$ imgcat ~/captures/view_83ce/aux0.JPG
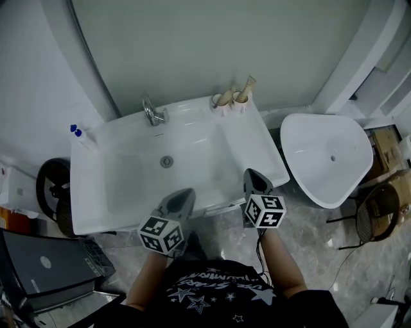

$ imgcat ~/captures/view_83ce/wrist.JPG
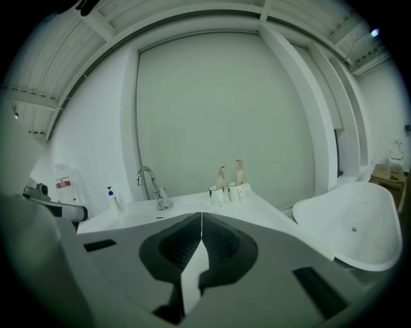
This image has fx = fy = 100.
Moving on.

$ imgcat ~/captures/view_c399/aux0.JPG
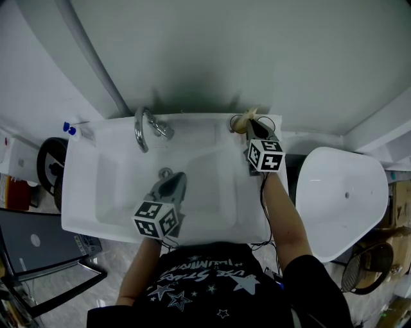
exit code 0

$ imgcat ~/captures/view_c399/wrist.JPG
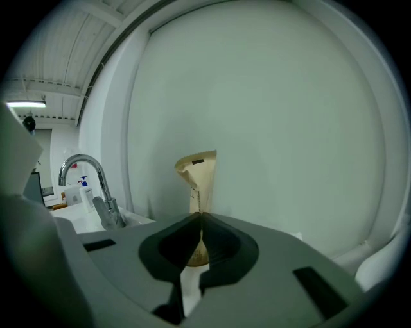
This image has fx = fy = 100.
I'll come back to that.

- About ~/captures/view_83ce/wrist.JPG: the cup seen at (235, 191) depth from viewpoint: 44.2 cm
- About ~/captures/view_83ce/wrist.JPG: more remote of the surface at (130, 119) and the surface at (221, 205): The surface at (130, 119)
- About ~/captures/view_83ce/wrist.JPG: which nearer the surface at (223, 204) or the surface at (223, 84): The surface at (223, 204)
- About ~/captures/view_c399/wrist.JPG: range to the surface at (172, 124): 36.5 cm
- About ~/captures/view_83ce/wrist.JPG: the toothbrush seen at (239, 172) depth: 47.3 cm
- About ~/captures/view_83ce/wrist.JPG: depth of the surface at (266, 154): 64.9 cm
